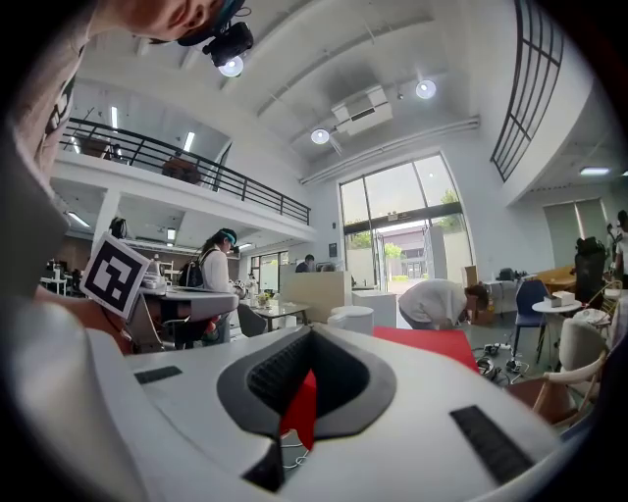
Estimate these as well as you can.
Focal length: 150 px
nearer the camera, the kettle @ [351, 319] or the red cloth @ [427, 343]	the kettle
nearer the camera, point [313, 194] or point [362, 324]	point [362, 324]
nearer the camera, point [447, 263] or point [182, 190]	point [182, 190]
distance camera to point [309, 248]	4.6 m
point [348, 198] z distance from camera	4.3 m
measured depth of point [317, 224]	4.5 m
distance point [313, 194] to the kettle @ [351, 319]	4.8 m
